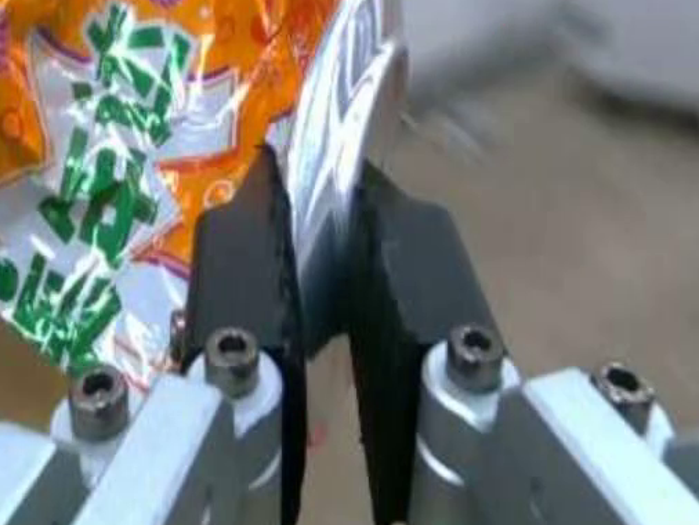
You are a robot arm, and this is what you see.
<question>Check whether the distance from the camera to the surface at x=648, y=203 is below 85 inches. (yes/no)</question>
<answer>yes</answer>
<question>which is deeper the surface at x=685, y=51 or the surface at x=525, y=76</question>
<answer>surface at x=525, y=76</answer>
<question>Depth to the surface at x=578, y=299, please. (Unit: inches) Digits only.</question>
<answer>30.0</answer>
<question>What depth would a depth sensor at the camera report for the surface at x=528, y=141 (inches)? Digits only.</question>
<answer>44.2</answer>
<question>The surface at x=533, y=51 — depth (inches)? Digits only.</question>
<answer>58.5</answer>
